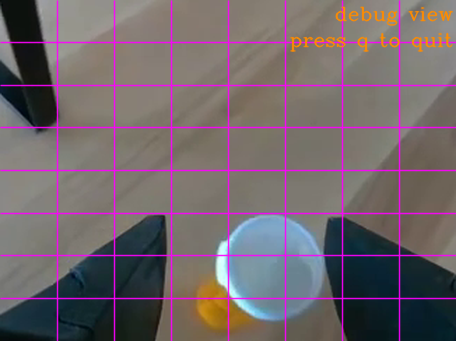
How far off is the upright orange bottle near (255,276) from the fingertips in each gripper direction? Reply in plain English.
Looks like 0.0 in to the right, 0.4 in down and 0.0 in back.

